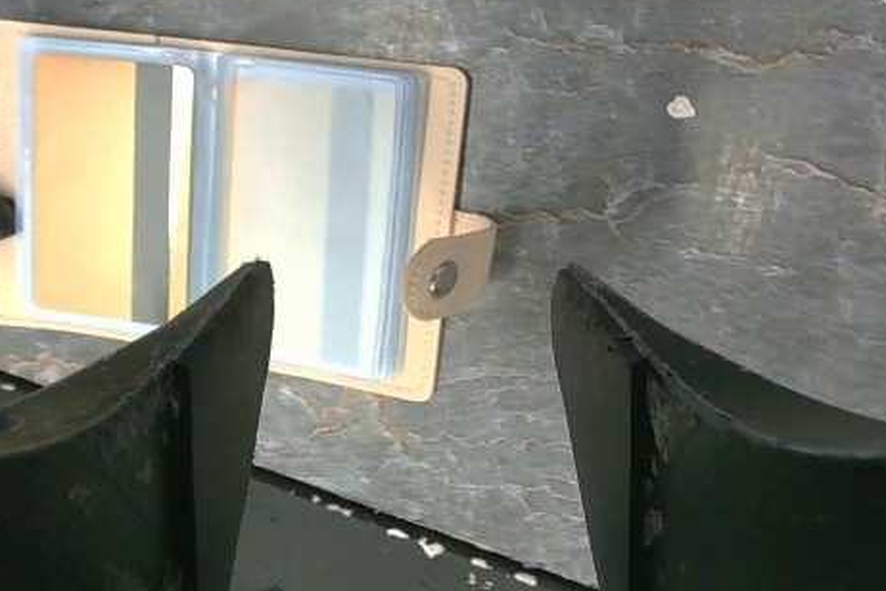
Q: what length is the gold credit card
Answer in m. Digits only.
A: 0.086
